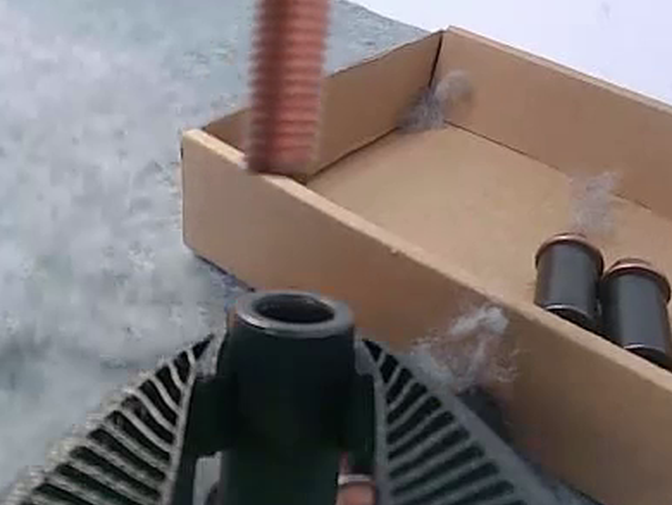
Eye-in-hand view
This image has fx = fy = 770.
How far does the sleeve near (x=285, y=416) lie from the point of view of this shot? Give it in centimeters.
12.0 cm.
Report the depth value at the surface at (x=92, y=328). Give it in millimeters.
214 mm.
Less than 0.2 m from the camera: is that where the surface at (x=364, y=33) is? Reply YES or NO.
NO.
